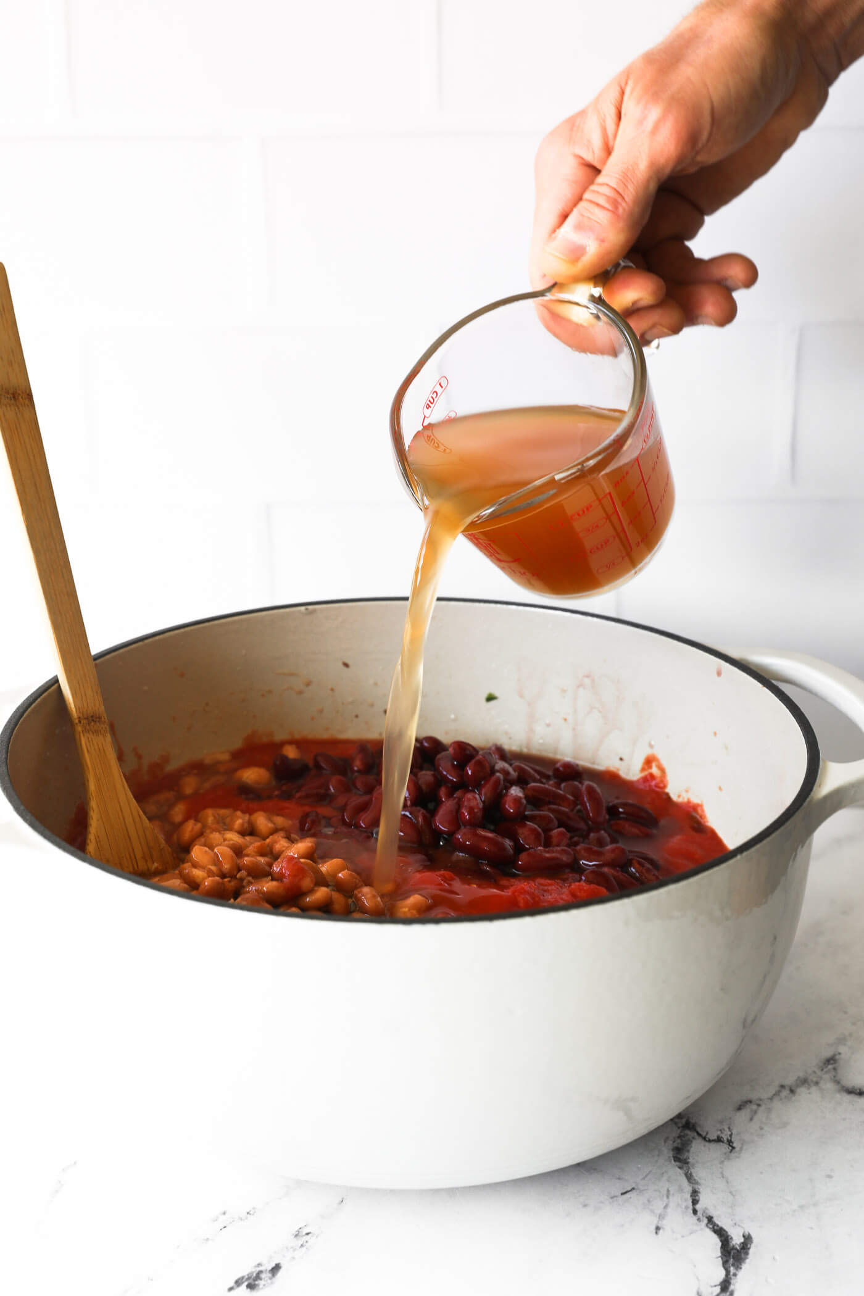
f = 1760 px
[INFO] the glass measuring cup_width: 9.6 centimeters
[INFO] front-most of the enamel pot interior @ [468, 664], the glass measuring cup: the glass measuring cup
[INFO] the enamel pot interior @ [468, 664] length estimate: 27.2 centimeters
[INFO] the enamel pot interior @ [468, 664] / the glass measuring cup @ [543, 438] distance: 12.6 centimeters
